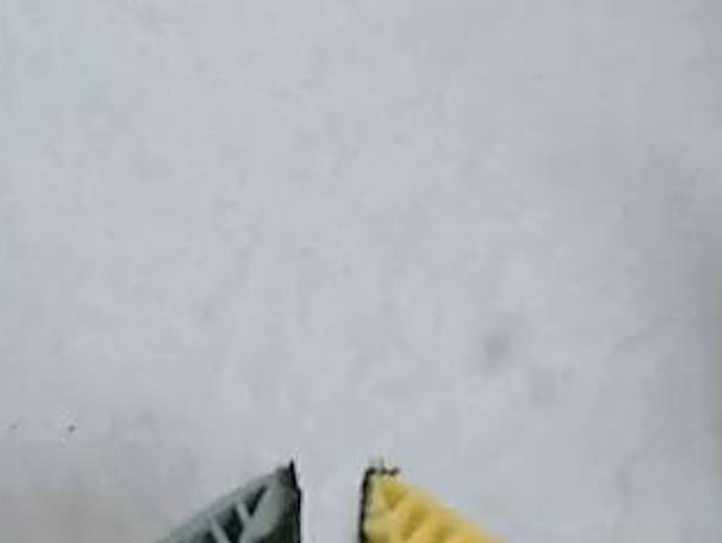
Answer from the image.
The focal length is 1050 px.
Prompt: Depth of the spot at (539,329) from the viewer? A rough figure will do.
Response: 9 in

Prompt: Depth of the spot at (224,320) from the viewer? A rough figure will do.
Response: 9 in

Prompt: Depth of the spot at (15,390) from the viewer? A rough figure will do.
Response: 9 in

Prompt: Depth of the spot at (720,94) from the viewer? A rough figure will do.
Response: 10 in

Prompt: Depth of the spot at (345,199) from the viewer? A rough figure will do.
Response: 10 in

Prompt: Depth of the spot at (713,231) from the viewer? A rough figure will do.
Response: 9 in

